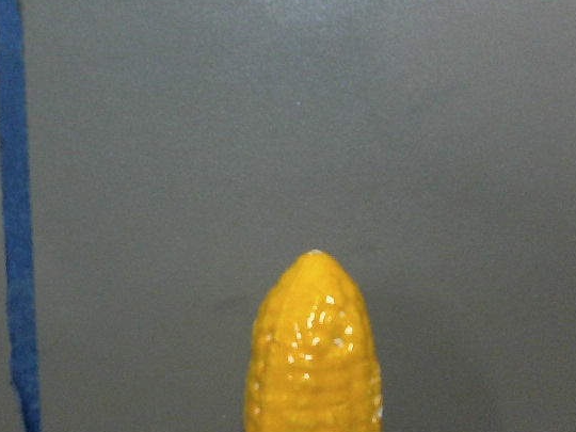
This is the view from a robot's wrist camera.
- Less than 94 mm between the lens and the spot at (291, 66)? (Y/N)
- N
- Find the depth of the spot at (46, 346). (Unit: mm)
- 165 mm
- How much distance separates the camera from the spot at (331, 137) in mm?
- 166 mm
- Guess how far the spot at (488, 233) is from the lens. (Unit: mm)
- 167 mm
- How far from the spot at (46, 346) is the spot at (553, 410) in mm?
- 173 mm
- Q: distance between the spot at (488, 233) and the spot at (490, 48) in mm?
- 61 mm
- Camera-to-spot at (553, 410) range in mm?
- 167 mm
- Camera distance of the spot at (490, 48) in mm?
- 167 mm
